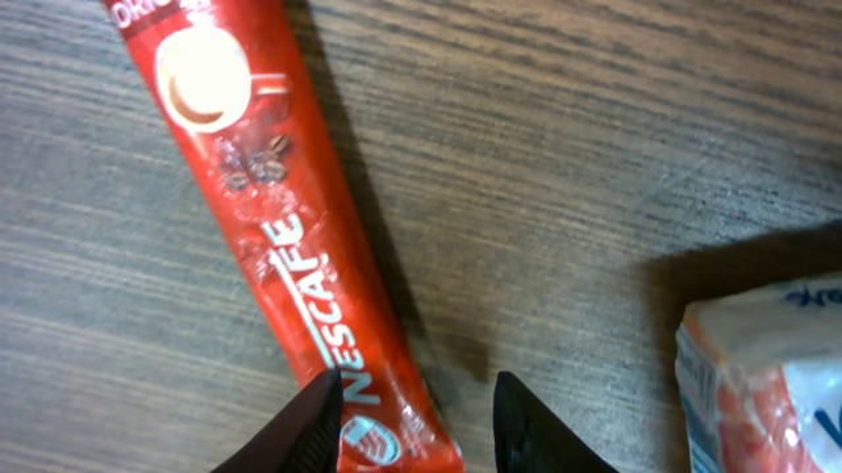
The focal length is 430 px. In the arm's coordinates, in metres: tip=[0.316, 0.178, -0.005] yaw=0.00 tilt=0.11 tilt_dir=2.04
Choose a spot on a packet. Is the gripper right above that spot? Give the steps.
Packet: at (212, 46)
Going straight down, the gripper lands at: (415, 391)
Error right in the picture ≈ -0.035 m
Error up in the picture ≈ 0.071 m
Picture right, in the arm's axes = (cos(yaw), sin(yaw)) = (cos(0.00), sin(0.00)) = (1.000, 0.000)
Picture up, in the arm's axes = (-sin(yaw), cos(yaw)) = (0.000, 1.000)
Move = error right × picture right + error up × picture up = -0.035 × (1.000, 0.000) + 0.071 × (0.000, 1.000) = (-0.035, 0.071) m
New position = tip + move = (0.316, 0.178) + (-0.035, 0.071) = (0.281, 0.249) m
Length of the move = √((-0.035)² + 0.071²) = 0.079 m
Lined up (within 0.02 m)? 0.079 ≥ 0.02, so no
